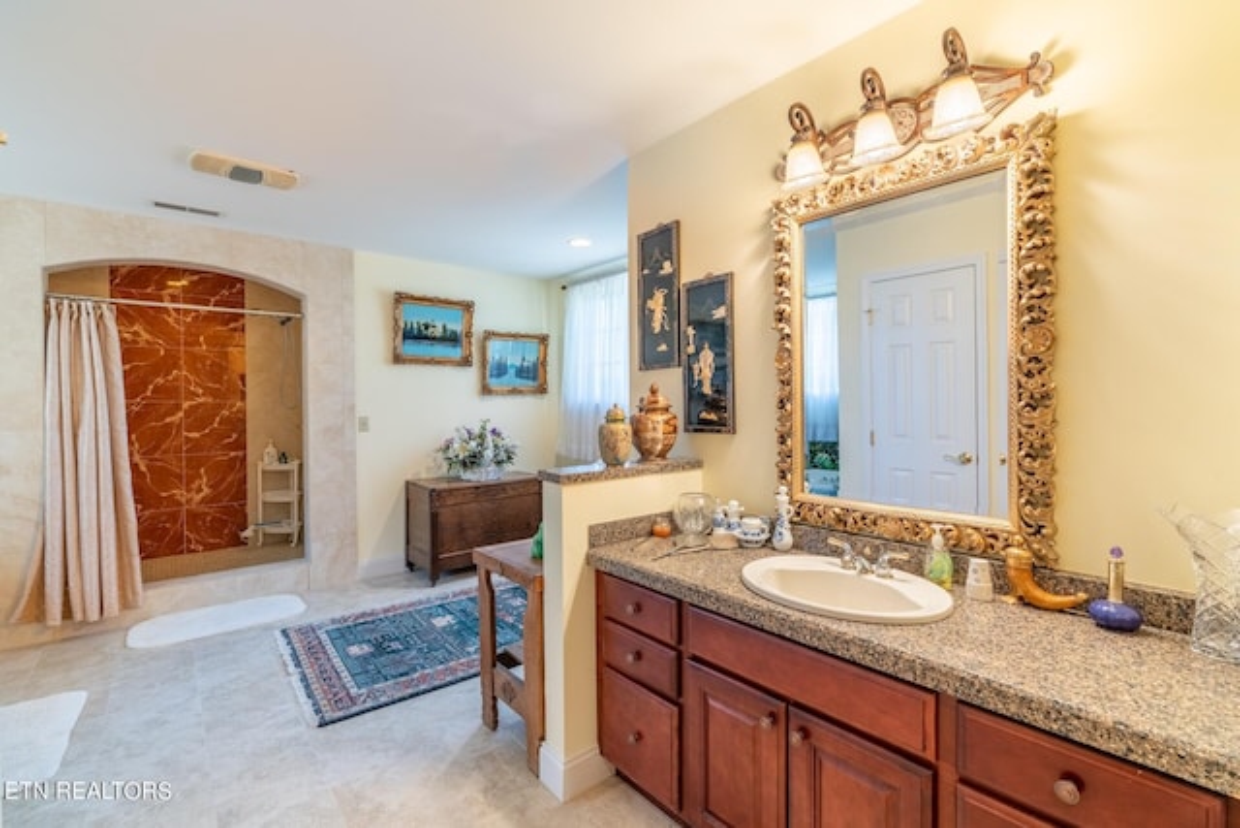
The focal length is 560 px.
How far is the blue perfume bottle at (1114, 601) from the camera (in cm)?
122.2
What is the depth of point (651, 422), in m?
2.201
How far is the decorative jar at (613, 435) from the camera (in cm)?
207.4
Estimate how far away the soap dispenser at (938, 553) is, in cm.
149.5
